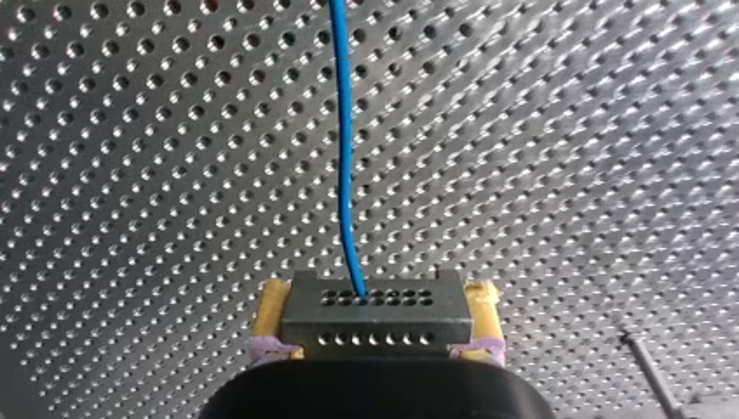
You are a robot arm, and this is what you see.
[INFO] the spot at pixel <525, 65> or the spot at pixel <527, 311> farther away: spot at pixel <527, 311>
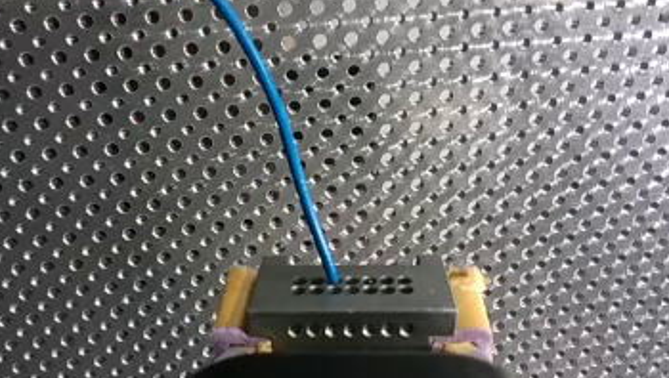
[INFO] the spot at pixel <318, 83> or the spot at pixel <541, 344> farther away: spot at pixel <541, 344>
